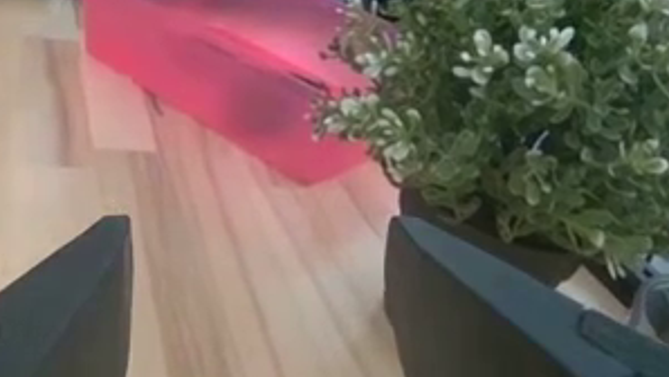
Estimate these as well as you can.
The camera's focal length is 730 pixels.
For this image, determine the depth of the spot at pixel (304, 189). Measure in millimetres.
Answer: Approximately 469 millimetres
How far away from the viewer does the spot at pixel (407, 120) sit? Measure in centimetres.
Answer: Approximately 27.7 centimetres
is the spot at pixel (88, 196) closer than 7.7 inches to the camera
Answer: No
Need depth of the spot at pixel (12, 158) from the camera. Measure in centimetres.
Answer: Approximately 40.1 centimetres
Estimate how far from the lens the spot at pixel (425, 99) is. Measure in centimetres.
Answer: Approximately 27.9 centimetres
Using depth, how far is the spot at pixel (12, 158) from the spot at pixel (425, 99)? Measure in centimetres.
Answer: Approximately 25.2 centimetres
